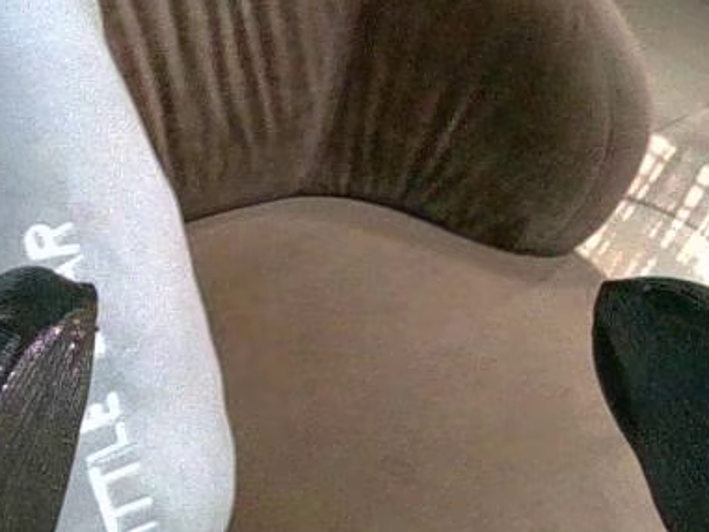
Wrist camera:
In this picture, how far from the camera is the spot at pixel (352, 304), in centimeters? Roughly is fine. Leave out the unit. 64
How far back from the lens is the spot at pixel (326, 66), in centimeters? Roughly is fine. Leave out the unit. 69
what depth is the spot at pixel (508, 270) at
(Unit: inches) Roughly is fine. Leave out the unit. 29
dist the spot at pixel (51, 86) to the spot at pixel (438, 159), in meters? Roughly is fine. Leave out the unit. 0.47
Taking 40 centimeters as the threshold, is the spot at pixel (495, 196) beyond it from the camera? Yes
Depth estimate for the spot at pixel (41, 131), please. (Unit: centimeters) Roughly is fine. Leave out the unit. 31
